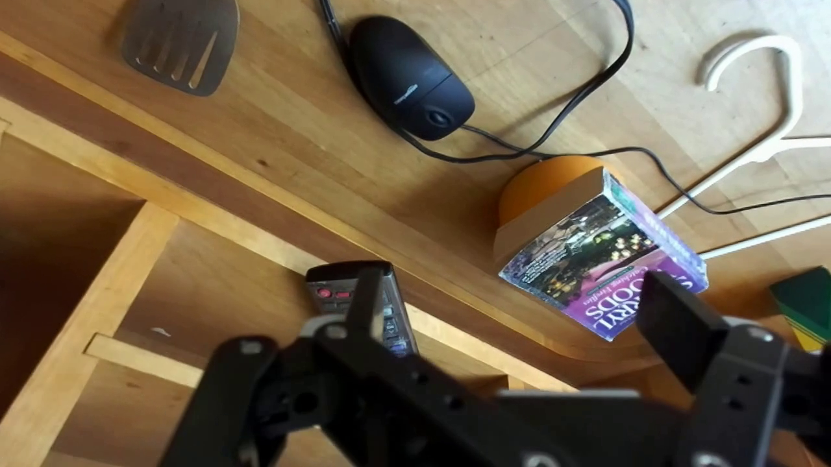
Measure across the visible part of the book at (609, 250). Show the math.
Actual size ~ 11.6 cm
Endpoints: (555, 308), (649, 209)
Size in the image = sqrt((649 - 555)**2 + (308 - 209)**2) = 137 px
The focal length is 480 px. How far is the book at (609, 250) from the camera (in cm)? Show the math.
Depth = focal length * actual size / size in the image = 480 * 11.6 / 137 = 40.6 cm
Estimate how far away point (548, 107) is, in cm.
38.2
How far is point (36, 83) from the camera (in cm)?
35.8
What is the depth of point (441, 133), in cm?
37.8
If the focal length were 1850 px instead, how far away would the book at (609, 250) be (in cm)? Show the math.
Depth = focal length * actual size / size in the image = 1850 * 11.6 / 137 = 156.6 cm
